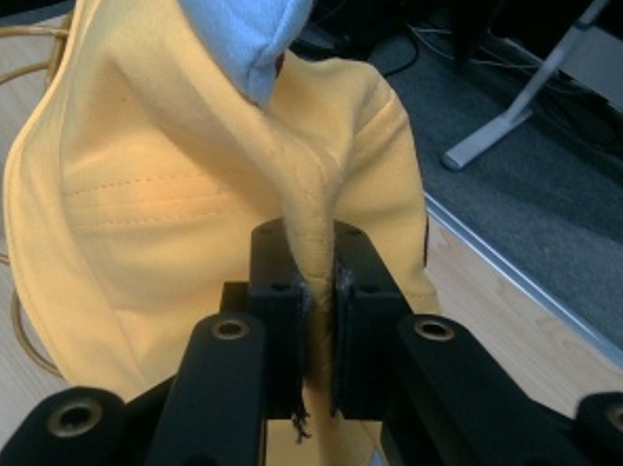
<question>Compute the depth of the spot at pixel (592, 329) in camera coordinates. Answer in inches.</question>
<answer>Close to 50.1 in.</answer>
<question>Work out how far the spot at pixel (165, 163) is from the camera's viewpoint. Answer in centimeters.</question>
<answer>Maybe 12.3 cm.</answer>
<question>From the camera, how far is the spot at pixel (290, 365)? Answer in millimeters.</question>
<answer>Looks like 80 mm.</answer>
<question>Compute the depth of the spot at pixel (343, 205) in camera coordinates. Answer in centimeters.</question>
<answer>Approximately 14.7 cm.</answer>
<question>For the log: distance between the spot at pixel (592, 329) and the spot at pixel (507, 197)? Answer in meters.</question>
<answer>Close to 0.447 m.</answer>
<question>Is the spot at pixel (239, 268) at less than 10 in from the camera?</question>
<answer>yes</answer>
